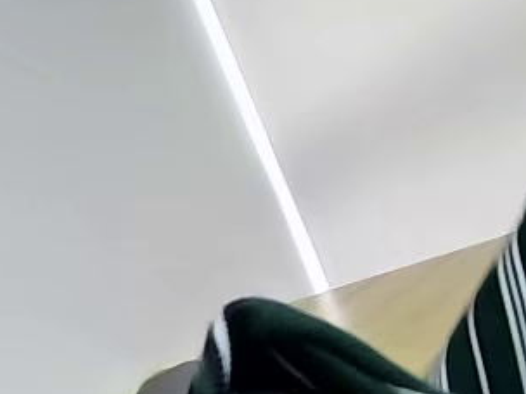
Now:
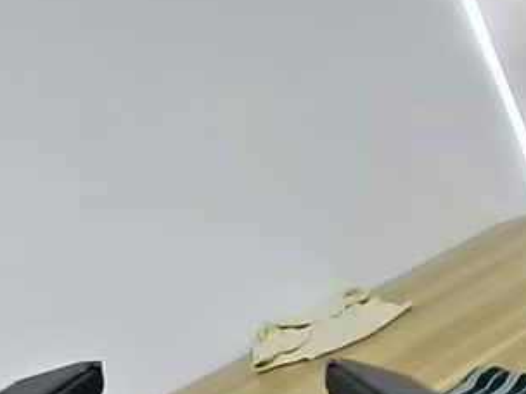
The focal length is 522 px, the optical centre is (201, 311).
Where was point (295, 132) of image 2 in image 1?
[98, 224]
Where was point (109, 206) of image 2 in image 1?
out of view
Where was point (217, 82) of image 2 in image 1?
[17, 175]
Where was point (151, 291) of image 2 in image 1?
out of view
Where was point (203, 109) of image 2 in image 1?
[2, 201]
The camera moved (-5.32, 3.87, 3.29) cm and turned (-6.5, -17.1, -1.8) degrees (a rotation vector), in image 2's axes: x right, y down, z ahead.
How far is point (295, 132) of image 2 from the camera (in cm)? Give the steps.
Same point in image 1: (98, 224)
Lens distortion: small
With the camera's turn undone = (98, 224) rotated by (6.5, 17.1, 1.8) degrees = (259, 162)
Shift in x = 259 − 295 = -36 px
Pixels from centre = 259 − 201 = 58 px
Depth = (focal length × move right − pixels from centre × move ahead) / shift = (522 × (-5.32) − 58 × 3.29) / (-36) = (-2777.04 − 190.82) / (-36) = -2967.86 / (-36) = 82.4 cm
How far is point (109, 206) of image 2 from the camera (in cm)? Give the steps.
Same point in image 1: out of view, so can't triangulate
Depth ≈ 72.2 cm
